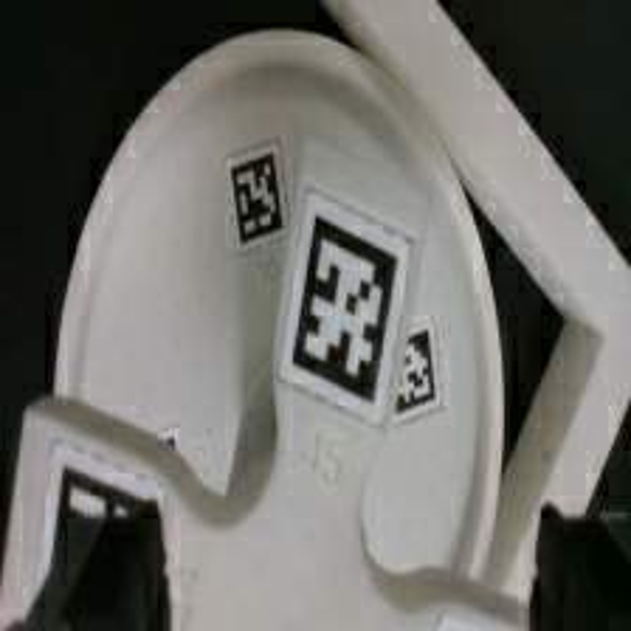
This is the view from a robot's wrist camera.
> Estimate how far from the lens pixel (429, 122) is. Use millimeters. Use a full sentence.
The depth of pixel (429, 122) is 198 millimeters.
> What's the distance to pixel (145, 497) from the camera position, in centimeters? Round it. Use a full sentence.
In camera coordinates, pixel (145, 497) has a depth of 10 centimeters.
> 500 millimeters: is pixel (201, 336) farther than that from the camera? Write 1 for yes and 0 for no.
0
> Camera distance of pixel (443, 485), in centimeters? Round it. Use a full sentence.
Looking through the camera, pixel (443, 485) is about 22 centimeters away.
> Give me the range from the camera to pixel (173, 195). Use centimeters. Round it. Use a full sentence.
The z-distance from the camera to pixel (173, 195) is 20 centimeters.
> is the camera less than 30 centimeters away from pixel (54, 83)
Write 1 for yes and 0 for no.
1
